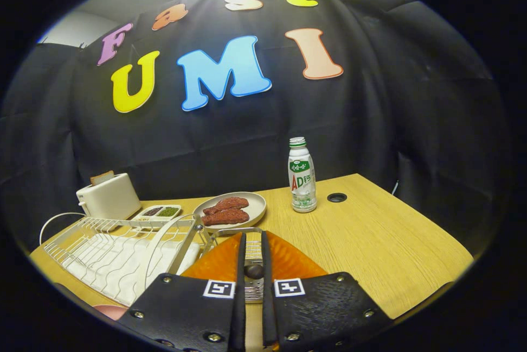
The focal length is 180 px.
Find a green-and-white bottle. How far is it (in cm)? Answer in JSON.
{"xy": [300, 163], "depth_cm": 35.8}
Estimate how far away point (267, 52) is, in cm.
51.7
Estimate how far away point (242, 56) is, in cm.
52.5
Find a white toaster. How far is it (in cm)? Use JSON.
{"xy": [108, 199], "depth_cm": 39.8}
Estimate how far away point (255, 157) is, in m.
0.591
